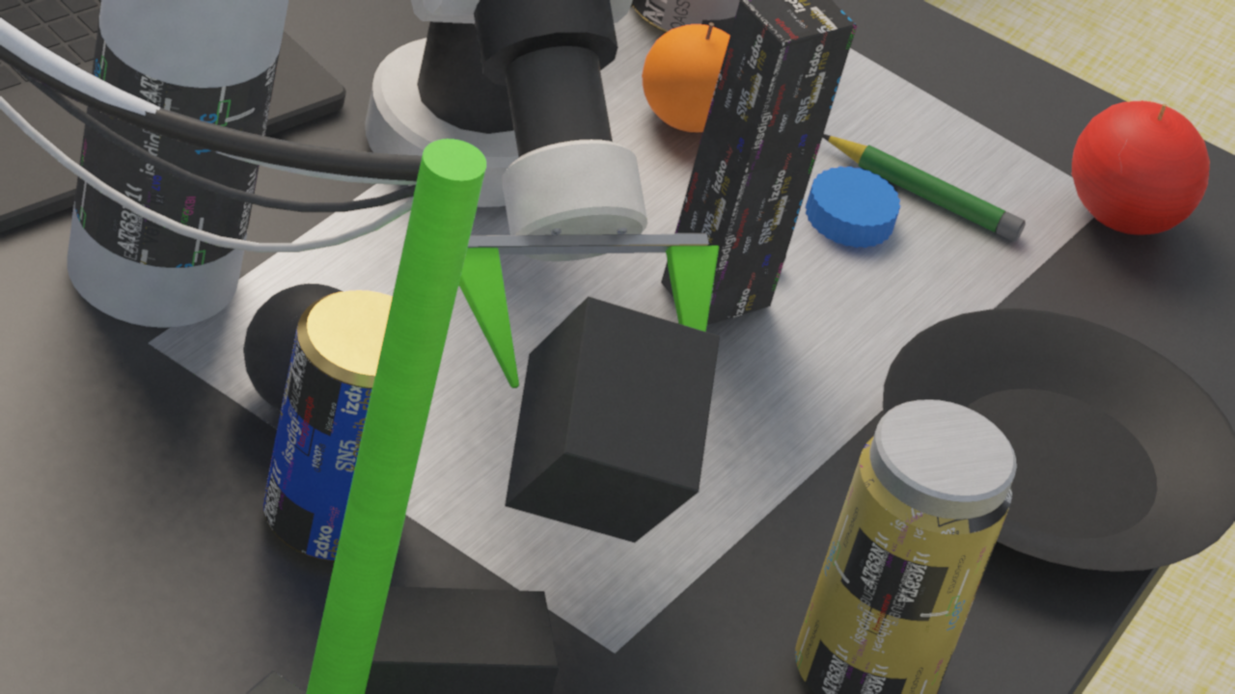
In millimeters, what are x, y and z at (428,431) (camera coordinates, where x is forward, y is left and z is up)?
(1805, 94, -42)

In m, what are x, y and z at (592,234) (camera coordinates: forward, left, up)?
(1.716, 0.012, 0.053)

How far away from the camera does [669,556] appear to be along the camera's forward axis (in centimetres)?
177.3

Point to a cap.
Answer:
[852, 206]

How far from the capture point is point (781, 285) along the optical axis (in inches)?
76.58

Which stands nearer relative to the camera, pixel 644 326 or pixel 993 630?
pixel 644 326

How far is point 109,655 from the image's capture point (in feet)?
5.419

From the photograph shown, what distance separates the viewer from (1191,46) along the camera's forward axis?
11.848ft

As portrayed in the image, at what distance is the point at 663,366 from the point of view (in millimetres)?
1665

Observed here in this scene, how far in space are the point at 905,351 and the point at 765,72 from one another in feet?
0.598

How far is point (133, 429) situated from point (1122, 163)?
581 mm

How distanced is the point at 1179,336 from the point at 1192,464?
0.117 m

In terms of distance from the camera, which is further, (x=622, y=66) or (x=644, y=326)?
(x=622, y=66)

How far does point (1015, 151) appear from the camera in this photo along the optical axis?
2077mm

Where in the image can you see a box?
(613, 420)

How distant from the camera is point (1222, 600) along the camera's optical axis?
9.894 feet

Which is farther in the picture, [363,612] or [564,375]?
[564,375]

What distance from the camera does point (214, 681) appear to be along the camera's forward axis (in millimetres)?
1653

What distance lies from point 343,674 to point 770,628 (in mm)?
274
